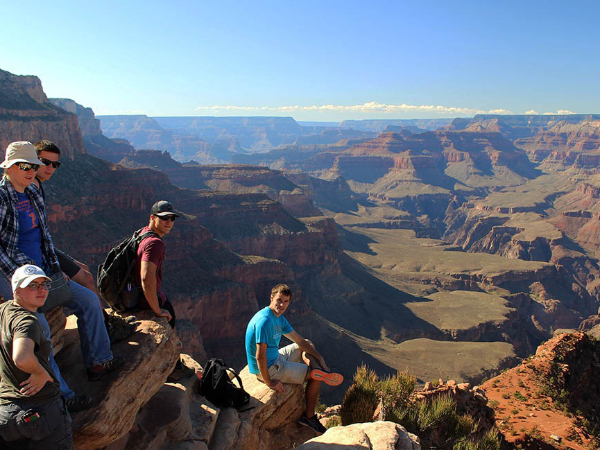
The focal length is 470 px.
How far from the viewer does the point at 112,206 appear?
5386cm

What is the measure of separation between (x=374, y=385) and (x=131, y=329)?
265 inches

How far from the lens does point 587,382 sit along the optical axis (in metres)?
20.6

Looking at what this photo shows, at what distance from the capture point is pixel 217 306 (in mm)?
46226

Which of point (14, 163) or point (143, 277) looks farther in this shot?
point (143, 277)

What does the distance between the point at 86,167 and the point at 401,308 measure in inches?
1855

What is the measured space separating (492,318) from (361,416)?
60560mm

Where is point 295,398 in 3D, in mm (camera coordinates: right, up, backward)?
(-87, -3813, -10225)

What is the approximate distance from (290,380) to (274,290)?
2.05 m

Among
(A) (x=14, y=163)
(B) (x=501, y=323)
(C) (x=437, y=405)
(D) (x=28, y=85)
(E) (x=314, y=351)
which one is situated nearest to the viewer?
(A) (x=14, y=163)

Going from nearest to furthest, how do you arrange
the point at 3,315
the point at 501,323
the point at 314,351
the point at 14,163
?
1. the point at 3,315
2. the point at 14,163
3. the point at 314,351
4. the point at 501,323

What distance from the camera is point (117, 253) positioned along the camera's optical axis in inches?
347

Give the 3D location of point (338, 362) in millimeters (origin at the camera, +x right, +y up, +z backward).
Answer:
(3946, -13965, -46930)

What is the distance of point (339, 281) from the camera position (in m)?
73.7

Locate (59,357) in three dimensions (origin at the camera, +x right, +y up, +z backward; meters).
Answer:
(-4.16, -2.30, -8.15)

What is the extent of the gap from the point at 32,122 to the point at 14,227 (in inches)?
2270

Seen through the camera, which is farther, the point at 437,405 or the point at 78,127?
the point at 78,127

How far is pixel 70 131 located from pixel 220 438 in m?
63.5

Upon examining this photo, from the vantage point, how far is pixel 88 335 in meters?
7.40

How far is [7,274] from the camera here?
6.75 metres

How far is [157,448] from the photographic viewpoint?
7857 mm

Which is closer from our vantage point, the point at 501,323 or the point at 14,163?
the point at 14,163

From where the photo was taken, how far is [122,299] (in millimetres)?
8937
